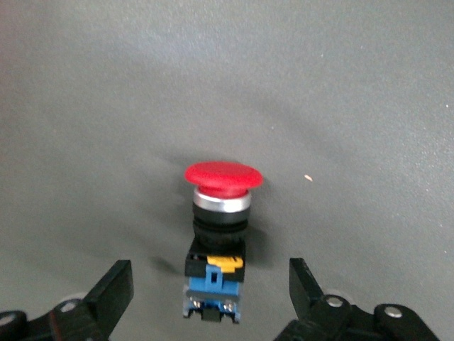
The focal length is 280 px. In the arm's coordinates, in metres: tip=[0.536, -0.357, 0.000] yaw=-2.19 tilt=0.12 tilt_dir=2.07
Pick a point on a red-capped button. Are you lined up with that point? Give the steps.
Red-capped button: pixel (220, 179)
Where the gripper would land: (211, 277)
Gap right in the picture: about 0.009 m
Gap up in the picture: about 0.065 m
Picture right, in the arm's axes = (cos(yaw), sin(yaw)) = (cos(-2.19), sin(-2.19)) = (-0.580, -0.814)
Picture up, in the arm's axes = (-sin(yaw), cos(yaw)) = (0.814, -0.580)
Move = gap right * picture right + gap up * picture up = 0.009 * (-0.580, -0.814) + 0.065 * (0.814, -0.580) = (0.048, -0.045) m
Goal = tip + move = (0.536, -0.357) + (0.048, -0.045) = (0.584, -0.402) m
Distance to move = sqrt(0.048^2 + (-0.045)^2) = 0.066 m
Lined up (within 0.02 m)? 0.066 >= 0.02, so no
